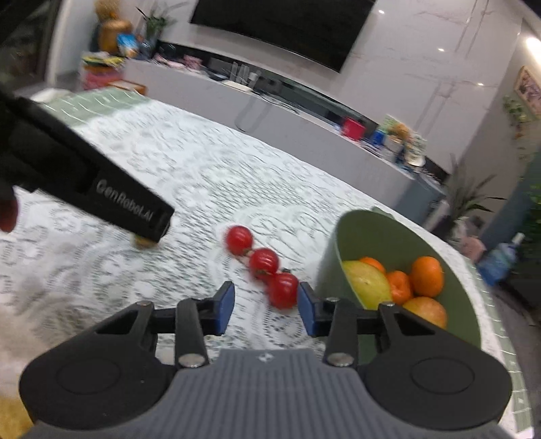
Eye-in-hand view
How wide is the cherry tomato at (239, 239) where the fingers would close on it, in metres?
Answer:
0.028 m
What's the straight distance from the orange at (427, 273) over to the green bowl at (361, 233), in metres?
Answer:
0.090 m
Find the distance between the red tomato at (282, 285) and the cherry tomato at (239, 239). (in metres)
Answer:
0.064 m
